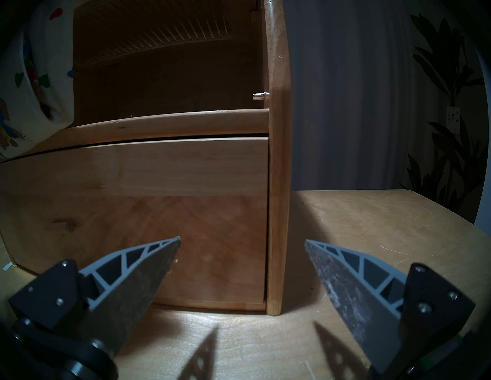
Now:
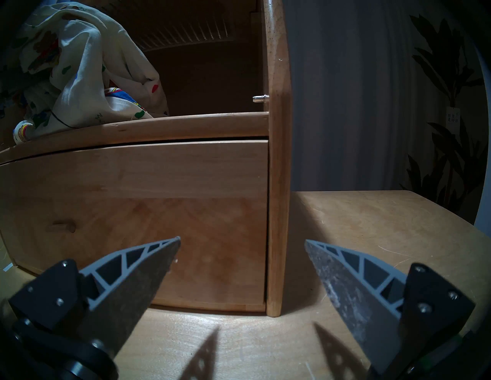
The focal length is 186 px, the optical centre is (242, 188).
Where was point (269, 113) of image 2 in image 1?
[270, 109]
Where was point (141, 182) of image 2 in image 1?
[140, 180]
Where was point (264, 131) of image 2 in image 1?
[265, 128]
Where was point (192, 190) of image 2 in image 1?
[191, 188]
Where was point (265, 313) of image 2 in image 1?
[265, 312]
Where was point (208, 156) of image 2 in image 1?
[207, 153]
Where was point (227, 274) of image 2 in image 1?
[227, 273]
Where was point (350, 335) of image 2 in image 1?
[350, 334]
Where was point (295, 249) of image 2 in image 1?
[295, 248]
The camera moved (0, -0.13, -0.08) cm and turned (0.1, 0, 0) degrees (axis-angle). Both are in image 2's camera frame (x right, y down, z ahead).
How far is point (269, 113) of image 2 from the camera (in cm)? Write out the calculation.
Same point in image 1: (270, 109)
Lens distortion: small
Corrected for the turn = (270, 109) rotated by (-0.1, 0, 0) degrees = (270, 109)
Parallax in y = 109 - 113 = -4 px, too small to triangulate
Depth ≈ 11.3 cm
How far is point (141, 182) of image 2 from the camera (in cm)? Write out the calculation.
Same point in image 1: (140, 180)
Lens distortion: small
Corrected for the turn = (140, 180) rotated by (-0.1, 0, 0) degrees = (140, 180)
Parallax in y = 180 - 182 = -2 px, too small to triangulate
Depth ≈ 12.7 cm
